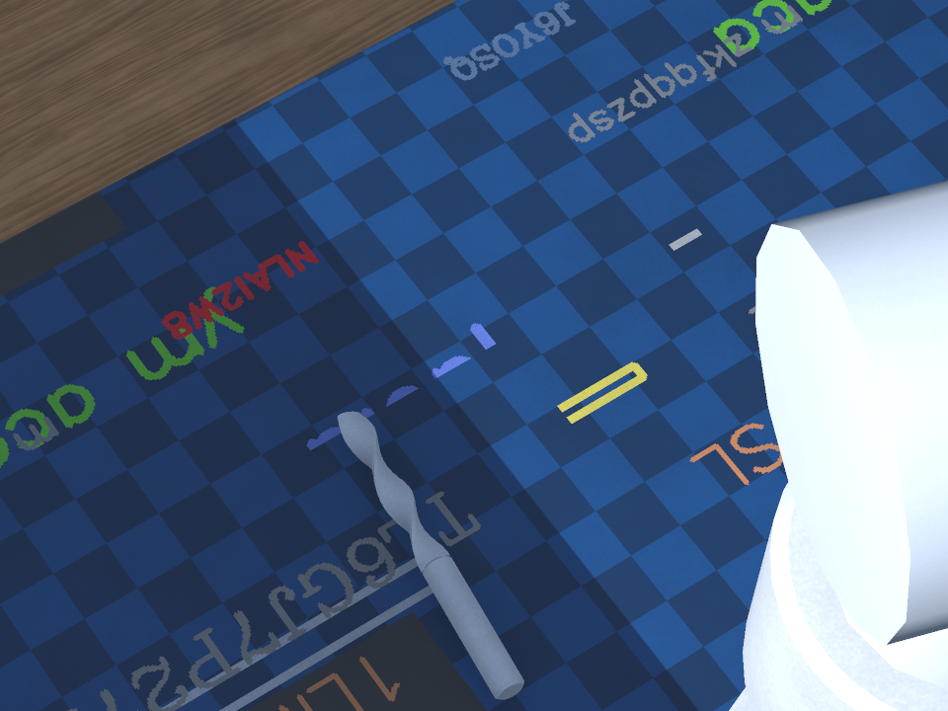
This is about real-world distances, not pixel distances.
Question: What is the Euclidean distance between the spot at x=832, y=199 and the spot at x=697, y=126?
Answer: around 5.1 cm

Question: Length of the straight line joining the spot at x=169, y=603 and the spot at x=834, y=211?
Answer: around 45.4 cm

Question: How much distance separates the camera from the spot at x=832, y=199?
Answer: around 99.9 cm

